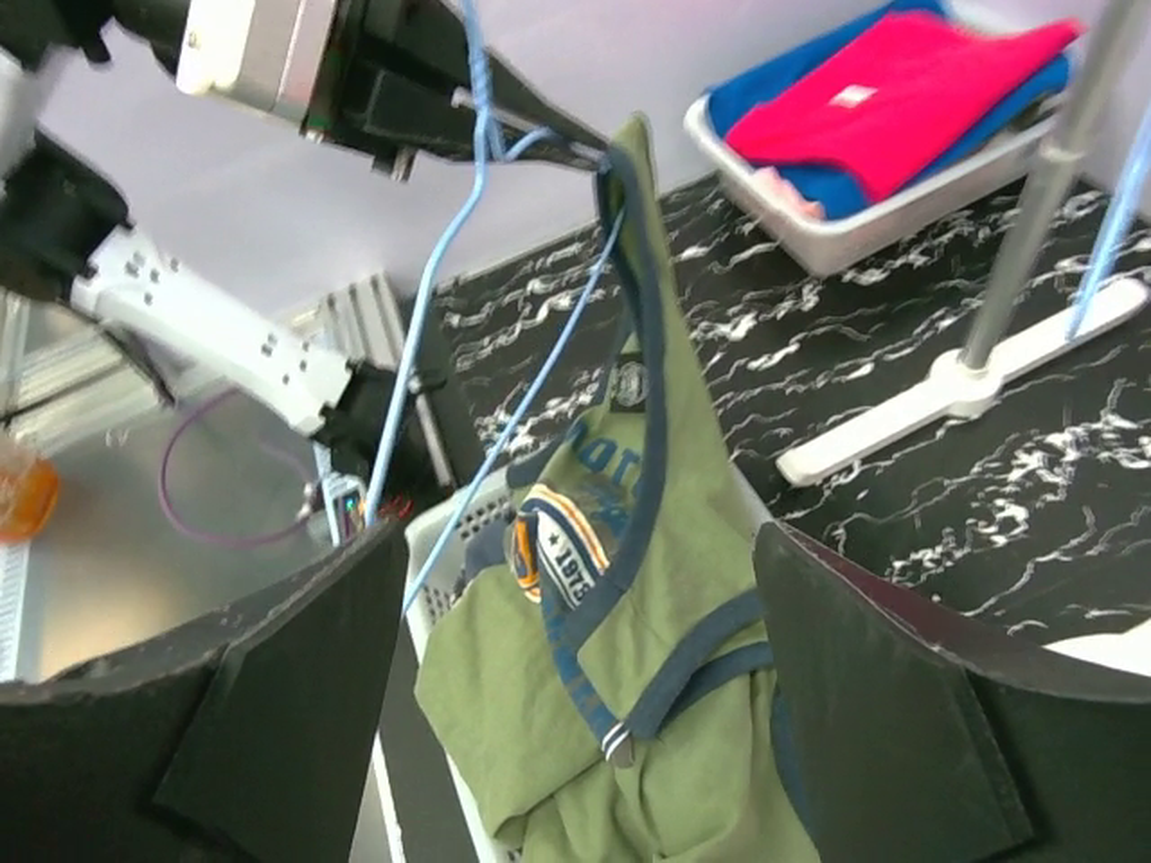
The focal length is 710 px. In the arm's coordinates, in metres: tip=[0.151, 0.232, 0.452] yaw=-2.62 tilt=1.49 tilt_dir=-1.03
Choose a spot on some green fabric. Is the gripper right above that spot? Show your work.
Green fabric: at (660, 637)
Going straight down, the gripper lands at: (680, 775)
Error right in the picture ≈ -0.003 m
Error up in the picture ≈ 0.065 m
Picture right, in the arm's axes = (cos(yaw), sin(yaw)) = (cos(-2.62), sin(-2.62)) = (-0.867, -0.498)
Picture up, in the arm's axes = (-sin(yaw), cos(yaw)) = (0.498, -0.867)
Move = error right * picture right + error up * picture up = -0.003 * (-0.867, -0.498) + 0.065 * (0.498, -0.867) = (0.035, -0.055) m
Target = tip + move = (0.151, 0.232) + (0.035, -0.055) = (0.186, 0.177) m
Length of the move = sqrt(0.035^2 + (-0.055)^2) = 0.065 m
Lined up (within 0.02 m)? 0.065 >= 0.02, so no
